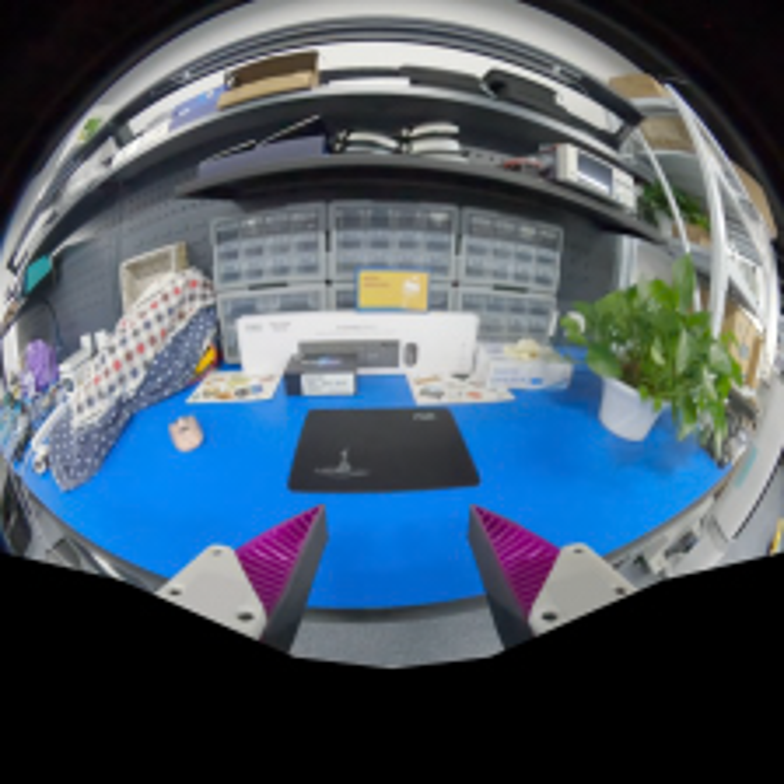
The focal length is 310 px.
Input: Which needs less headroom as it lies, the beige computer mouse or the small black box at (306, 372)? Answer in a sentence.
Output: The one that's less tall is the beige computer mouse.
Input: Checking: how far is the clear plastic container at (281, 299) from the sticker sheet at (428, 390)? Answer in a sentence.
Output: The 3D distance between the clear plastic container at (281, 299) and the sticker sheet at (428, 390) comes to 397 mm.
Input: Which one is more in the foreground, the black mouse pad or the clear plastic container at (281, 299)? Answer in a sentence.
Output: Of the black mouse pad and the clear plastic container at (281, 299), nearest the camera position is the black mouse pad.
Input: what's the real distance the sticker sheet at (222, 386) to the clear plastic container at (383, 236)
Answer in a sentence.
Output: From the sticker sheet at (222, 386) to the clear plastic container at (383, 236) it is 496 mm.
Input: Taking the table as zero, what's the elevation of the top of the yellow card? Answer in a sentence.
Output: The top of the yellow card is 223 mm above the table.
